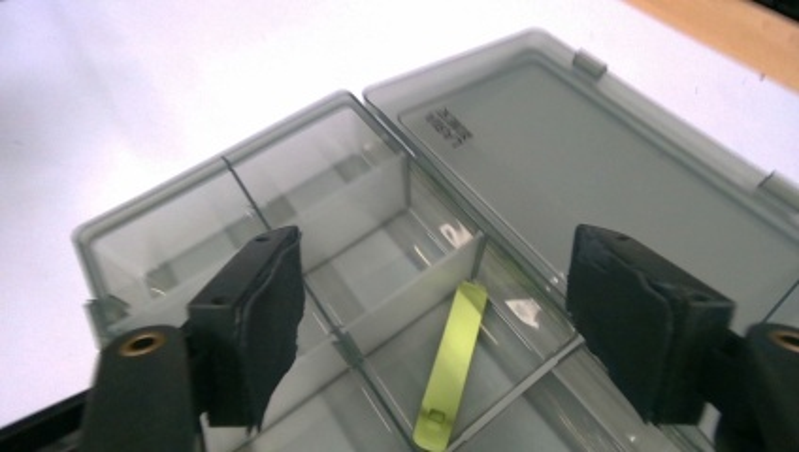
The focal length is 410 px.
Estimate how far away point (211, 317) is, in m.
0.067
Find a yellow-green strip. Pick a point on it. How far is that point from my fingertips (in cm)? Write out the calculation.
Where the fingertips would meet: at (431, 249), depth ≈ 11.2 cm
Yellow-green strip: at (453, 364), depth ≈ 15.6 cm
Ahead = object depth − fingertip depth = 15.6 − 11.2 = 4.4 cm
Right of the fingertips ≈ 1.2 cm
Down from the fingertips ≈ 4.6 cm
Total distance = √(ahead² + right² + down²) = √(4.4² + 1.2² + 4.6²) = 6.5 cm
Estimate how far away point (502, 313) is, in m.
0.176
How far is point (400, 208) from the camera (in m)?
0.201
